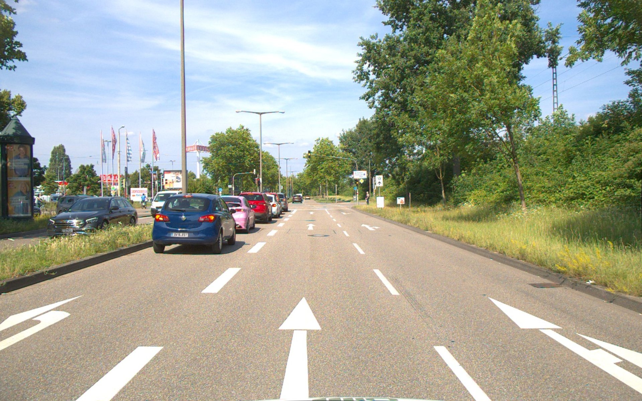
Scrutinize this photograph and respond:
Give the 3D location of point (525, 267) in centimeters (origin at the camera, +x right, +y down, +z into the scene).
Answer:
(419, 140, 1134)

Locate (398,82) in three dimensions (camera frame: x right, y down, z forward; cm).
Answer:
(614, -934, 4617)

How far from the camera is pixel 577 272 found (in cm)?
941

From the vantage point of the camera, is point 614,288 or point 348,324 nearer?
point 348,324

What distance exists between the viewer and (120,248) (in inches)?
522

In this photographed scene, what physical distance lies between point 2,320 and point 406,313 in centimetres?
495

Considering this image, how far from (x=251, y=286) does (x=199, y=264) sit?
312 cm

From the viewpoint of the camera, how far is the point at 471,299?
8.05m

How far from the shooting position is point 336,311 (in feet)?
23.3

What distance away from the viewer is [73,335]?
227 inches

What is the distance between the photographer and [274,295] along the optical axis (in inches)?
324

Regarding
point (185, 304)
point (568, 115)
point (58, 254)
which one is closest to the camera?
point (185, 304)

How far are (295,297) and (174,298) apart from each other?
1.77 metres

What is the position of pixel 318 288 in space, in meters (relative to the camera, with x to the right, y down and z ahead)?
(-0.12, 1.43, 8.84)

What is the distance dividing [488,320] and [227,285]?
431 cm

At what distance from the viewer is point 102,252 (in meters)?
12.3

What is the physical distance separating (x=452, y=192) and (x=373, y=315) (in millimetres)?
39517

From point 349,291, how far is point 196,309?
2.53 metres

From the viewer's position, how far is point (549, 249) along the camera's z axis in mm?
11468

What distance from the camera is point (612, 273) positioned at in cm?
840

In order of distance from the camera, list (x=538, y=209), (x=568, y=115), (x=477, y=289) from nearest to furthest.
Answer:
(x=477, y=289)
(x=538, y=209)
(x=568, y=115)

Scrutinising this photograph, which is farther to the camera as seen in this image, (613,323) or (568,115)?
(568,115)

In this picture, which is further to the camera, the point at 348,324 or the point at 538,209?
the point at 538,209
